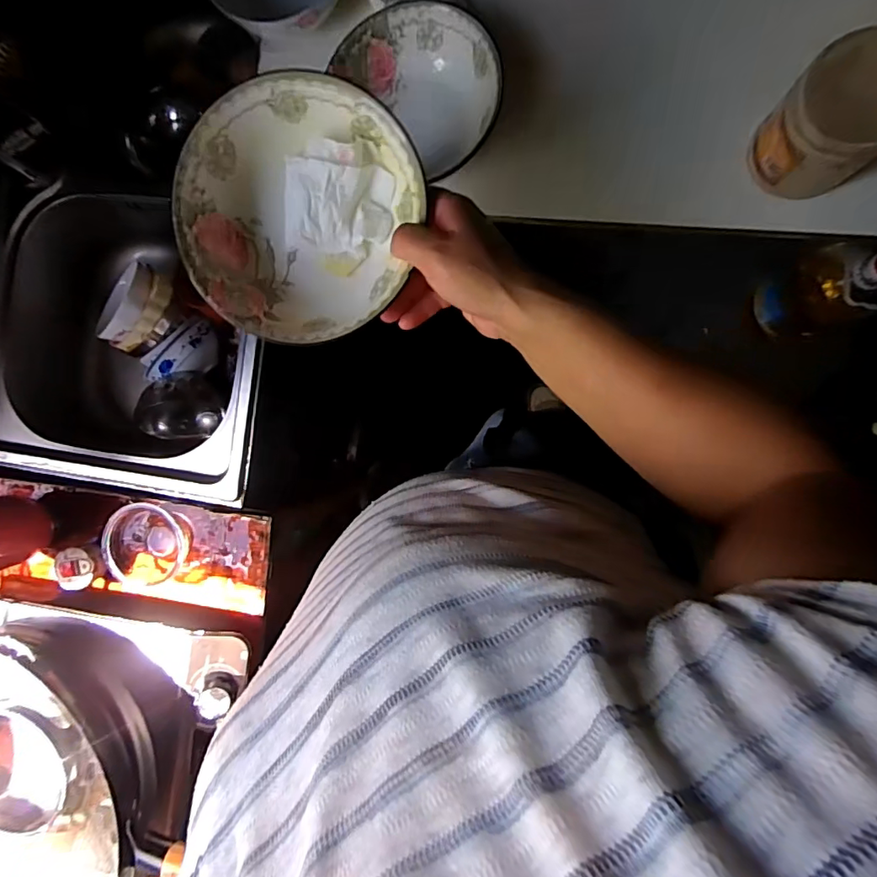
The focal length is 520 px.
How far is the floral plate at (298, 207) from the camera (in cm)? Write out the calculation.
Endpoints: (298, 70), (298, 344)
True size ≈ 19.0 cm
Size in pixels = 344 - 70 = 274 px
Distance from the camera = focal length * true size / size in pixels = 520 * 19.0 / 274 = 36.1 cm
